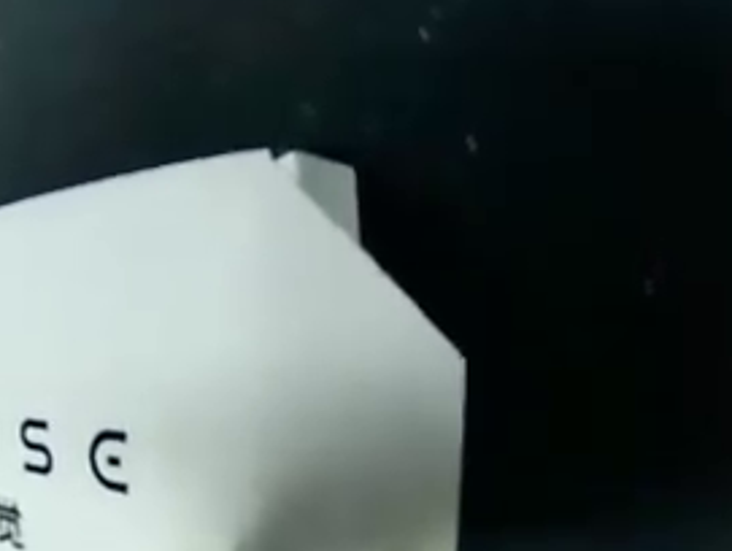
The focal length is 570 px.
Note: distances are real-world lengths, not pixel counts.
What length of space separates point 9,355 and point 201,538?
78mm

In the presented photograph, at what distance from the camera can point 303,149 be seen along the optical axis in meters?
0.150

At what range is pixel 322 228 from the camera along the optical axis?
114mm

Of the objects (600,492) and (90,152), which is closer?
(600,492)

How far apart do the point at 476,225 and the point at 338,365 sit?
52mm

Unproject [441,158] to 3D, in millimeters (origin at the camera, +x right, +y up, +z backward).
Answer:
(19, 30, -139)

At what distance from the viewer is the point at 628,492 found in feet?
0.431

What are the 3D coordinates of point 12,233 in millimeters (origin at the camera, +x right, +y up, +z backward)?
(-101, 15, -140)

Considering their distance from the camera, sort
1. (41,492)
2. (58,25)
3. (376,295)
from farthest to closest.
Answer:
(58,25), (41,492), (376,295)

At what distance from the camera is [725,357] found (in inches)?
4.75

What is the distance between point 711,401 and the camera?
0.122 m

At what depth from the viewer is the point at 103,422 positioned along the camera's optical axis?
12.7cm

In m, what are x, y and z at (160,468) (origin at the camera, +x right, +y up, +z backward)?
(-0.048, -0.045, -0.122)

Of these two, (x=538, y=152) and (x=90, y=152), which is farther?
(x=90, y=152)

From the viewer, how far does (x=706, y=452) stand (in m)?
0.124

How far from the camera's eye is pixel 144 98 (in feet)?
0.538

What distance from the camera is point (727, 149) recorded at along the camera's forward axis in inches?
4.57

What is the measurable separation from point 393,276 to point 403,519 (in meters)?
0.062

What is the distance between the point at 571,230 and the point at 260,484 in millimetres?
94

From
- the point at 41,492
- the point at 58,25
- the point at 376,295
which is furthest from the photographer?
the point at 58,25

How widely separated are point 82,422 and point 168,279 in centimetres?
4.6

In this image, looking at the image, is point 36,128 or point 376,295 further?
point 36,128

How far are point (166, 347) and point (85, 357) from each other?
1.03 inches
